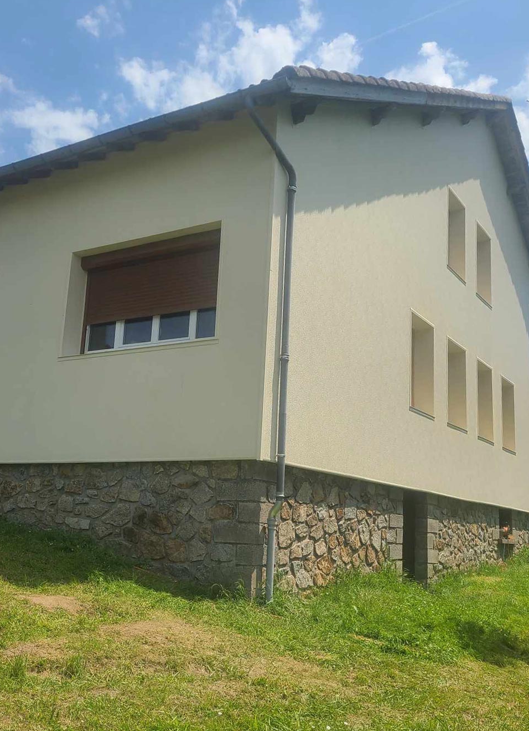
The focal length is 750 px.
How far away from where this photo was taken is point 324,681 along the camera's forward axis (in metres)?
5.20

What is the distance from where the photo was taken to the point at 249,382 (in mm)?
7516

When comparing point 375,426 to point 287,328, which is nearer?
point 287,328

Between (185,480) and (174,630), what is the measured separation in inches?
85.0

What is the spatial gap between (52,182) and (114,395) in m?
3.32

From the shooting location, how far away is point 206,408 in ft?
25.4

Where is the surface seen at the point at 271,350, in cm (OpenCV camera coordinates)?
(8, -15, 759)

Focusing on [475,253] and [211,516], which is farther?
[475,253]

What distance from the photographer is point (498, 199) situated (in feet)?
50.9

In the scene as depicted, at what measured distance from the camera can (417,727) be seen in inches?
174

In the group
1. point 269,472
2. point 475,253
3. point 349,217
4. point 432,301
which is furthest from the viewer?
point 475,253

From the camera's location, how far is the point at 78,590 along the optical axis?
6.81 meters

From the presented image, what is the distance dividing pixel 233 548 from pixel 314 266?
10.6 ft

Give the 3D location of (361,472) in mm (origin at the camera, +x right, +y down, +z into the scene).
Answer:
(1165, 1279, 8953)

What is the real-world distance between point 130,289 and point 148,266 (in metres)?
0.37

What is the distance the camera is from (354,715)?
456 centimetres

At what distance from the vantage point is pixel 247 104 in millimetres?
7634

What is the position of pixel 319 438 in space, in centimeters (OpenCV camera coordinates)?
(59, 80, 814)

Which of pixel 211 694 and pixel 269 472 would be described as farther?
pixel 269 472

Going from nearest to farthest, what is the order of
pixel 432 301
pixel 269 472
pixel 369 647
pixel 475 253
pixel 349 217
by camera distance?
pixel 369 647 → pixel 269 472 → pixel 349 217 → pixel 432 301 → pixel 475 253

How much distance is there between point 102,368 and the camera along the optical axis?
28.4ft

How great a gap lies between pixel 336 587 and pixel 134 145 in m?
5.67

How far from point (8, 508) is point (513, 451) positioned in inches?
406
